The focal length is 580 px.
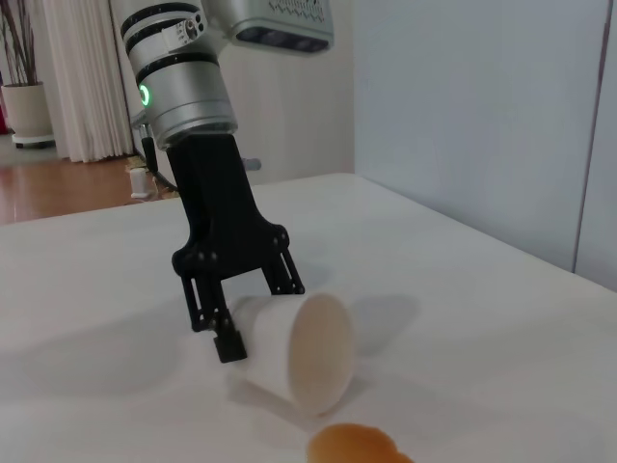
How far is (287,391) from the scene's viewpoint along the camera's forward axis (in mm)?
342

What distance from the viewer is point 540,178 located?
567 millimetres

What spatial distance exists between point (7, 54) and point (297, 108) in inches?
111.89

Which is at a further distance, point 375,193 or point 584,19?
point 375,193

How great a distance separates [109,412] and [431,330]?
24.1 cm

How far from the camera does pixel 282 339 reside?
34.3cm

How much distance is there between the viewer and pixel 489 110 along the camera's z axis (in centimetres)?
61.1

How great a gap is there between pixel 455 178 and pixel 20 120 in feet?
11.319

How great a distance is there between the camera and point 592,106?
1.654 feet

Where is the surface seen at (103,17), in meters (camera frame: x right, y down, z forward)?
(-1.102, -1.123, 3.074)

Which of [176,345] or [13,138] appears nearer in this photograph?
[176,345]

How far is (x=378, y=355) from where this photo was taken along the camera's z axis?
43.0cm

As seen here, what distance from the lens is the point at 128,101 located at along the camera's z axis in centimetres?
321.7

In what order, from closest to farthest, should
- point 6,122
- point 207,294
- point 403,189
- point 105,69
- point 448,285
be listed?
point 207,294 → point 448,285 → point 403,189 → point 105,69 → point 6,122

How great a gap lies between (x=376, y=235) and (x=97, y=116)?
2942 millimetres

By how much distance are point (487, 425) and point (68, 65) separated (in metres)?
3.224

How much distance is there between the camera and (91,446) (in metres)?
0.353

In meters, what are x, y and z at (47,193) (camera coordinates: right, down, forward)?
(-1.257, -0.187, 2.770)

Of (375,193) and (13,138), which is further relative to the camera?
(13,138)

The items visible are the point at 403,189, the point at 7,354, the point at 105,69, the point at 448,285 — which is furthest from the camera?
the point at 105,69

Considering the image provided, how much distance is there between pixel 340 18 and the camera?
0.993 metres

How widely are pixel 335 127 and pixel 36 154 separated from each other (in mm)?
2886

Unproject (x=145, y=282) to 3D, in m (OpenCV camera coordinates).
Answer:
(-0.161, 0.047, 0.557)
